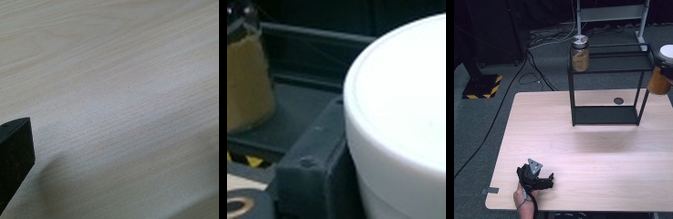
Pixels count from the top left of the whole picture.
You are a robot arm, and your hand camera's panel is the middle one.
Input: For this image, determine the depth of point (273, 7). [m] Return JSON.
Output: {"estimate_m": 1.95}
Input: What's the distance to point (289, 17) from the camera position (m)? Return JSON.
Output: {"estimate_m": 1.99}
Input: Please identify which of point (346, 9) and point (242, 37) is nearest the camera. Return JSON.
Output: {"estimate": "point (242, 37)"}
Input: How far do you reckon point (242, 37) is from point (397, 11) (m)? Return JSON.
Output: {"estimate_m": 1.65}
